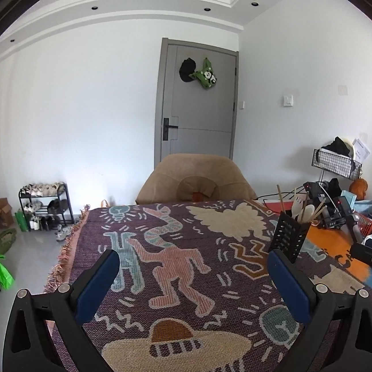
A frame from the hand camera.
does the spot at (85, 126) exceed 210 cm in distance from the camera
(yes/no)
no
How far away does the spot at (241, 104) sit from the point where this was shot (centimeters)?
about 171.5 cm
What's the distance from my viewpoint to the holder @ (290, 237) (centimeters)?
about 34.7 cm
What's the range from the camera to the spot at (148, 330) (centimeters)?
about 20.7 cm
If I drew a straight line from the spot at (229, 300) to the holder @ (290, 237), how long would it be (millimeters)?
about 201 mm
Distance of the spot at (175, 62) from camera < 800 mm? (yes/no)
no
